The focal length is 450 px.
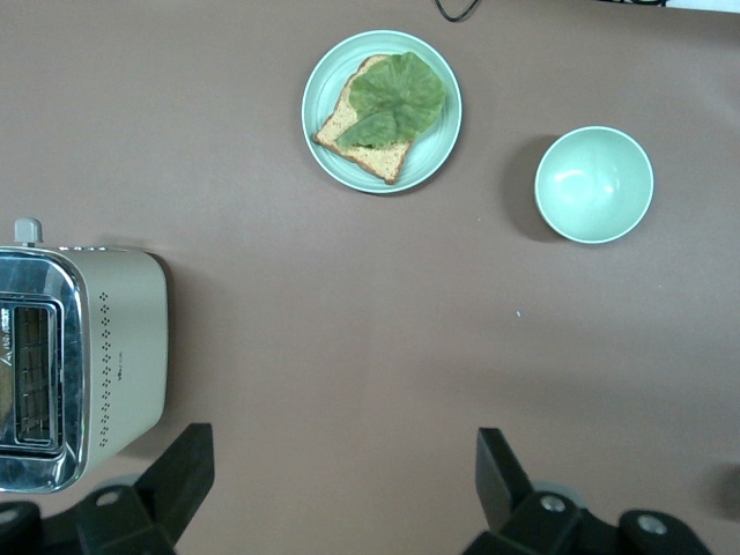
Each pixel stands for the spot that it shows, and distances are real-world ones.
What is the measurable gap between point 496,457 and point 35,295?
0.48 m

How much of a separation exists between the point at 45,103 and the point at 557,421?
0.81m

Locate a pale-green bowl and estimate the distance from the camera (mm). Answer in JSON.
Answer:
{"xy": [592, 184], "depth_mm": 556}

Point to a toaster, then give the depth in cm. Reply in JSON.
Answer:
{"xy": [81, 359], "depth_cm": 43.9}

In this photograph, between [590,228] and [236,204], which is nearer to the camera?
[590,228]

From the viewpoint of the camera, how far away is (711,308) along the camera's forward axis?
1.866 ft

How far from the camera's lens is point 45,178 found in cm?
60.8

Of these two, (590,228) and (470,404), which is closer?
(590,228)

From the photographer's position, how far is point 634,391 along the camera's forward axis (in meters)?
0.58

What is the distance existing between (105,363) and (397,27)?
0.53m

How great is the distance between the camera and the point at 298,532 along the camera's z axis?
61.8cm

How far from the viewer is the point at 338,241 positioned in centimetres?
59.1

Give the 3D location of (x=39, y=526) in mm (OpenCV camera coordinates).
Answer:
(-77, 56, 103)

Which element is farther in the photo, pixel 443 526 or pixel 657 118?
pixel 443 526

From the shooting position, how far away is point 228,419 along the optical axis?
24.17 inches

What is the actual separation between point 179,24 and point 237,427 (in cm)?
54.4

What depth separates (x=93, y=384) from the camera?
452 mm

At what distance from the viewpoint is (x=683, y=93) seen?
1.826ft

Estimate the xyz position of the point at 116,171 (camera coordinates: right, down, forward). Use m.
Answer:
(-0.349, -0.150, 0.602)
